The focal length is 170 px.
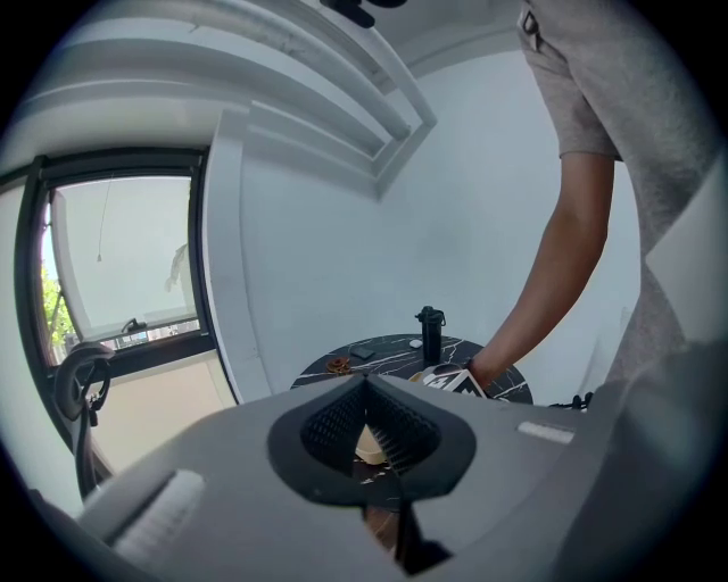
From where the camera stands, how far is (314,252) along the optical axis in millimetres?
757

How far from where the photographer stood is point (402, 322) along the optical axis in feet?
3.941

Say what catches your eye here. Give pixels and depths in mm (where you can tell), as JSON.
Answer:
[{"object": "black bottle", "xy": [430, 333], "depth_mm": 619}, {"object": "window", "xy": [126, 263]}]

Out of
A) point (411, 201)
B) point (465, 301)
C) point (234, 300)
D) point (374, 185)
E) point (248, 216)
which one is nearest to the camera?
point (234, 300)

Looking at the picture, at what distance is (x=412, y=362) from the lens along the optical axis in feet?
2.106

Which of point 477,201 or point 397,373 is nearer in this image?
point 397,373

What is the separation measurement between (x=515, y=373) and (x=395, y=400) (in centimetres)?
63.7

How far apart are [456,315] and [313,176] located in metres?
1.103

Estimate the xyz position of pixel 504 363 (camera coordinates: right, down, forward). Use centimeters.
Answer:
(20.5, 10.5, 19.7)

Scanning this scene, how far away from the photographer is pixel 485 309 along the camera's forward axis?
0.853 meters

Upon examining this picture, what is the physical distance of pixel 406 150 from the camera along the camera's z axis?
0.961 m

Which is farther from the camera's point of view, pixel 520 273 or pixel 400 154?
pixel 400 154

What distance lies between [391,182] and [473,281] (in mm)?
852

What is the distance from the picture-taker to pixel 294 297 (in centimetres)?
67.7

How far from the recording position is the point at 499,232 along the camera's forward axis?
74.2 centimetres

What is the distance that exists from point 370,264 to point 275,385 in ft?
2.727

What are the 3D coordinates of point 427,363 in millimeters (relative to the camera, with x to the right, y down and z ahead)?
(248, 283, 617)

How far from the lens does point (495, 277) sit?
0.796 metres
